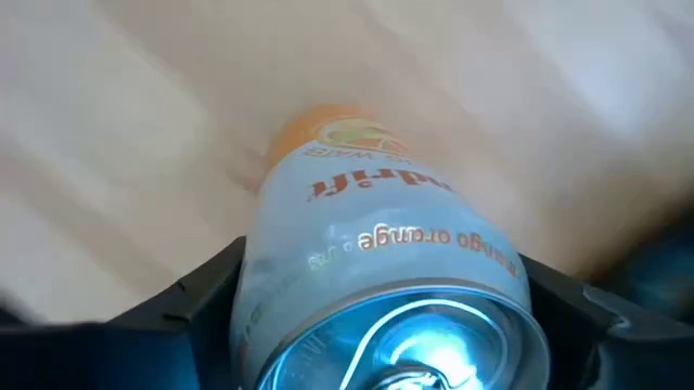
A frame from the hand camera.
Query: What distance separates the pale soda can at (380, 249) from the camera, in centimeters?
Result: 6.3 cm
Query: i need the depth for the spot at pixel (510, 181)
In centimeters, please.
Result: 19.1 cm
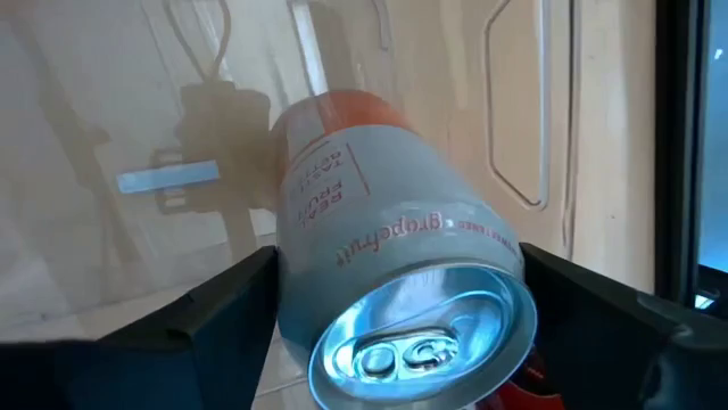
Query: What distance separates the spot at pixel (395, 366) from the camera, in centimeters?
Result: 9.2 cm
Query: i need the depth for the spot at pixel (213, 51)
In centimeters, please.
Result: 17.6 cm
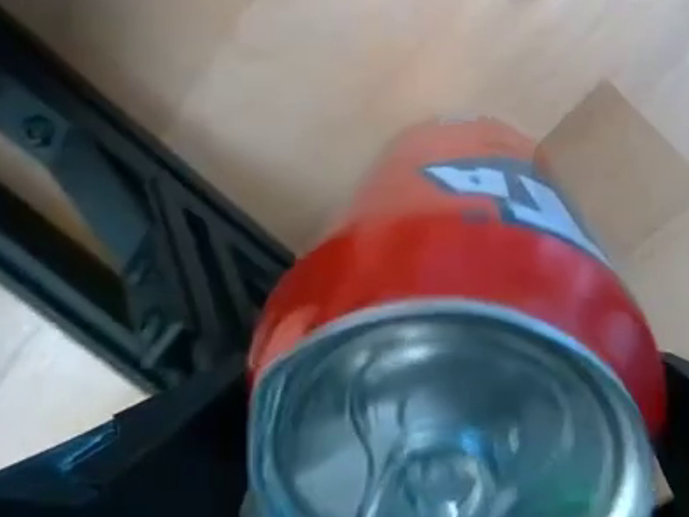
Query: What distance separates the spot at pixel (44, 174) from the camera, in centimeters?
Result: 19.1 cm
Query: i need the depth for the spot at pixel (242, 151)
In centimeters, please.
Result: 18.7 cm
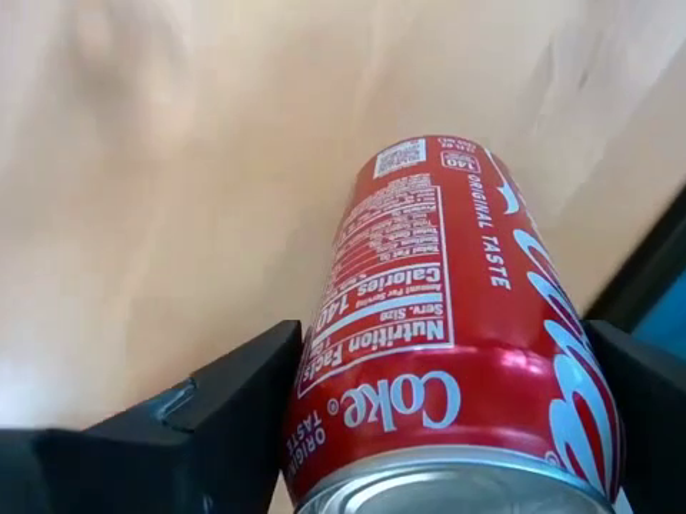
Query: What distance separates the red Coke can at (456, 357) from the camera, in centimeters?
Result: 6.4 cm
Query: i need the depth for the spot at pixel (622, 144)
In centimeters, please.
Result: 18.1 cm
